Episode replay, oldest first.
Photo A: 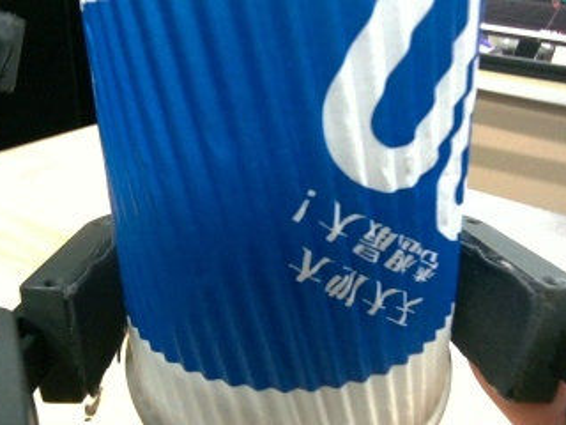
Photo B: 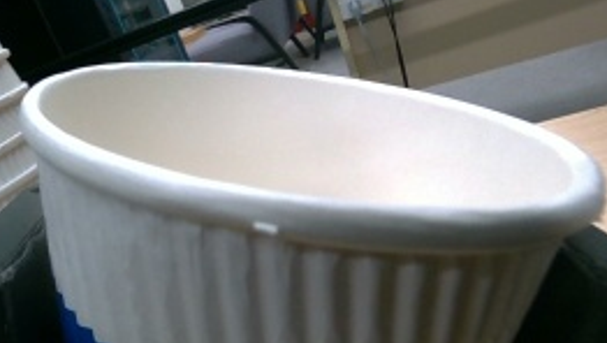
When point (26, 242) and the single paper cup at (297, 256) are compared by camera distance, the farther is point (26, 242).
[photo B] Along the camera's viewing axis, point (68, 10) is 129.7cm out.
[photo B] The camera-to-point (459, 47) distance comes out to 149.6cm.
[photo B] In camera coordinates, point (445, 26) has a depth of 147.3cm.
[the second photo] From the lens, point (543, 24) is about 145.4cm away.
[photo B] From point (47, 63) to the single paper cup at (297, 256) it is 138.5cm.
